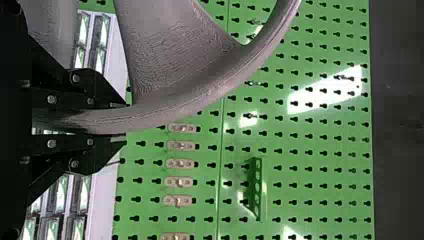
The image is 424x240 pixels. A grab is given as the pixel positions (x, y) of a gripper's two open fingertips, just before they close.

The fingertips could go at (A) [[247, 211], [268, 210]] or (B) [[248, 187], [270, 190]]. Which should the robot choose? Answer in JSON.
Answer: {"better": "B", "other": "off_balance"}

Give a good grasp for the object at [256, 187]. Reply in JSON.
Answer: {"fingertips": [[248, 182], [271, 183]]}

